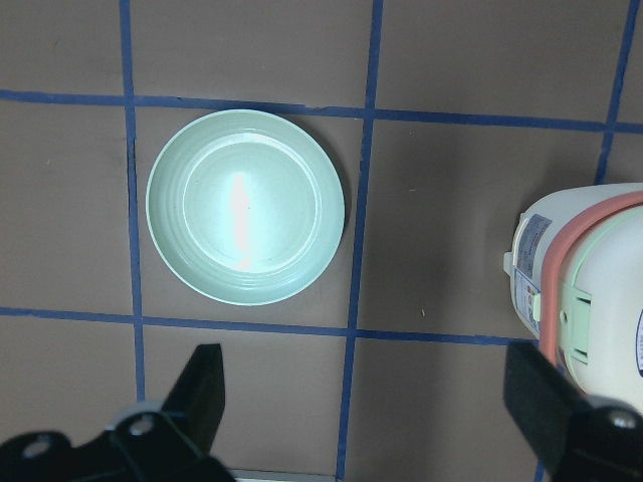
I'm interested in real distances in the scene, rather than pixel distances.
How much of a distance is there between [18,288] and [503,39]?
22.61 inches

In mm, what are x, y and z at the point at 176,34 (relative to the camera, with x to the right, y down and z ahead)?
(-148, -204, 461)

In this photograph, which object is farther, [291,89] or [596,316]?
[291,89]

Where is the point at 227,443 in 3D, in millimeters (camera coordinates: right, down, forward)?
(-114, 236, 538)

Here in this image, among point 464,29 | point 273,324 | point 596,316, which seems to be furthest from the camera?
point 273,324

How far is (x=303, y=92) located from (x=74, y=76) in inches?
9.17

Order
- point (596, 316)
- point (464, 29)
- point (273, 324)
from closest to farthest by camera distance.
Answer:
point (596, 316)
point (464, 29)
point (273, 324)

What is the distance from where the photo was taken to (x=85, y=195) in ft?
1.61

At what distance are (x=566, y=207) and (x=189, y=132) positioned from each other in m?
0.36

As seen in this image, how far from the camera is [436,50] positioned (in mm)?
458

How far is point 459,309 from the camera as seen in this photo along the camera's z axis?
0.50m

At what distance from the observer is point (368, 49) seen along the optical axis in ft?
1.51

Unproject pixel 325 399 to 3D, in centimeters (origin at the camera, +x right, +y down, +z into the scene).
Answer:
(-0.1, 18.0, 52.6)

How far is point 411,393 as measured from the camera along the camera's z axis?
0.52 meters

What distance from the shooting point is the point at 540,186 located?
0.48 meters

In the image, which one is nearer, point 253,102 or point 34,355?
point 253,102

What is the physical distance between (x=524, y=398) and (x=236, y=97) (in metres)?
0.41

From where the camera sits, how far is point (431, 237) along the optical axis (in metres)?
0.49

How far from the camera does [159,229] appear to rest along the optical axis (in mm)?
483

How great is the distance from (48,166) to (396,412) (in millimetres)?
462

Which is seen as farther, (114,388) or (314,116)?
(114,388)

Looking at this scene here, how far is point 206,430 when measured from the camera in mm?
122

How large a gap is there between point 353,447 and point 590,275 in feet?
1.13
